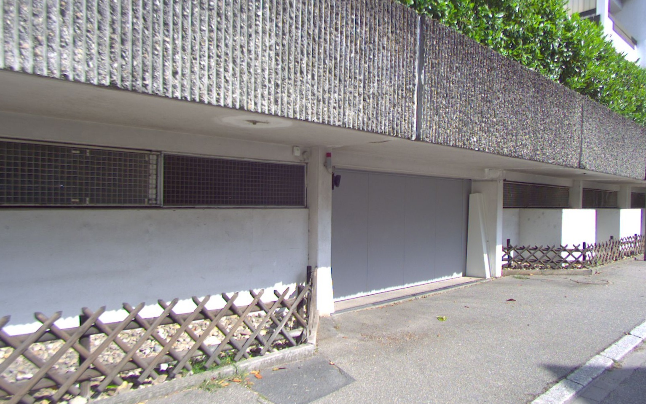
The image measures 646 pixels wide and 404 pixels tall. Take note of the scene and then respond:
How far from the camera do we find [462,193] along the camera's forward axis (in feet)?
29.7

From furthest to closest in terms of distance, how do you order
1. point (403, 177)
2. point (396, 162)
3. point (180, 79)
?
point (403, 177) → point (396, 162) → point (180, 79)

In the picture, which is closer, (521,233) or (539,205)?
(521,233)

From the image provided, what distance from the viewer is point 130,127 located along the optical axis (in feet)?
14.1

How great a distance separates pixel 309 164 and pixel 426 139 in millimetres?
1775

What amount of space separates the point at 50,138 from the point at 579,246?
10554mm

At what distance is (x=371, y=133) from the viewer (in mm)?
4471

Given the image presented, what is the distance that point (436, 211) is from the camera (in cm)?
842

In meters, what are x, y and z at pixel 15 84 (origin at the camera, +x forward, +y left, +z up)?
(2.64, 1.93, 0.71)

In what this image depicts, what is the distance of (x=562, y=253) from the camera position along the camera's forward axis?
9041mm

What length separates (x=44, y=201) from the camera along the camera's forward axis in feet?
12.7

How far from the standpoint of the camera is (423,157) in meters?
7.22

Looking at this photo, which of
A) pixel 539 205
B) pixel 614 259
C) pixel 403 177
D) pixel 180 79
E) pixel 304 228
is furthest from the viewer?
pixel 539 205

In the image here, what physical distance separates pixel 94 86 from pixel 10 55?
0.45 metres

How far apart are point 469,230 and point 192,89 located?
7679 mm

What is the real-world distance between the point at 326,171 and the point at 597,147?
6.00 meters

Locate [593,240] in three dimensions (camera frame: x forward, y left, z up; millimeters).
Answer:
(10557, -6855, -924)

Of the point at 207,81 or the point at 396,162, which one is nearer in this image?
the point at 207,81

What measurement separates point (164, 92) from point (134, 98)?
15.8 inches

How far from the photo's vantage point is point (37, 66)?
2.30m

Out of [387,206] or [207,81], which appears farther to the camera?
[387,206]

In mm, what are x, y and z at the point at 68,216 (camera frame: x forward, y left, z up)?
(3930, 2386, -136)

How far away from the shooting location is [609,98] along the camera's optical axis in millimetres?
9041
